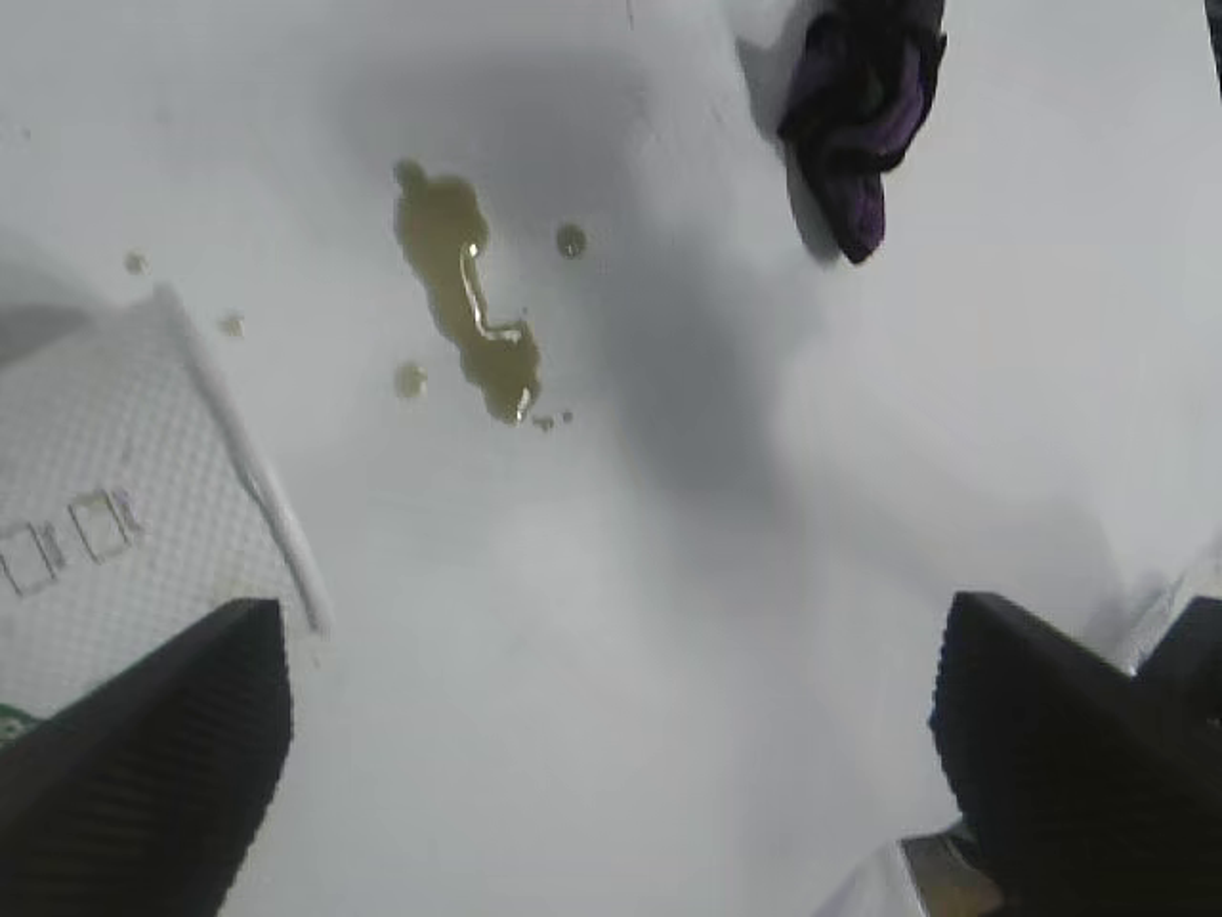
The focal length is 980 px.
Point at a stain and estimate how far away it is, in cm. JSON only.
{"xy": [440, 220], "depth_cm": 29.7}
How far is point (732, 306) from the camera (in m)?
0.36
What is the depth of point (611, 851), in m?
0.35
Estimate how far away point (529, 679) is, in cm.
32.8
